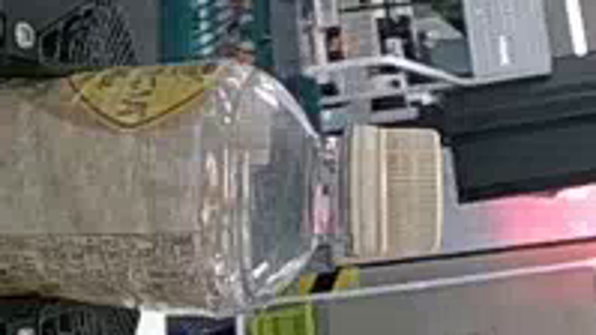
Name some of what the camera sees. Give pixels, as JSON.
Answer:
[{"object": "bottle", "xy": [70, 186]}]

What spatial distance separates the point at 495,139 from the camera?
155.3cm

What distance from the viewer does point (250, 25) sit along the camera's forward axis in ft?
2.045

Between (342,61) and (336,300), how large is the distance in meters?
1.043

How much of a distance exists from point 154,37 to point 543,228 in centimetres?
211.2

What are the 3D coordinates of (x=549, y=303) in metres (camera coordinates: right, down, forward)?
(0.846, 0.459, 2.096)

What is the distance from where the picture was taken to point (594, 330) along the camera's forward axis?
80.34 inches

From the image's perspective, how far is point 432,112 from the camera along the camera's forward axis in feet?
5.115

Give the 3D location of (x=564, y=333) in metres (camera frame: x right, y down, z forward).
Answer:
(0.886, 0.554, 2.064)

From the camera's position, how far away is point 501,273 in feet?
6.505

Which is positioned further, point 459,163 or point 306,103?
point 459,163

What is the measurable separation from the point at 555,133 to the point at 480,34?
12.66 inches

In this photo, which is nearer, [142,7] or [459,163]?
[142,7]

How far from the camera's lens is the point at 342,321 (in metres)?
2.263

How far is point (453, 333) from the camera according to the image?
7.076ft

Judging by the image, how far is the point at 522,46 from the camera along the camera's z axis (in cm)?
159.8

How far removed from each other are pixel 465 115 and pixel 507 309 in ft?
2.960
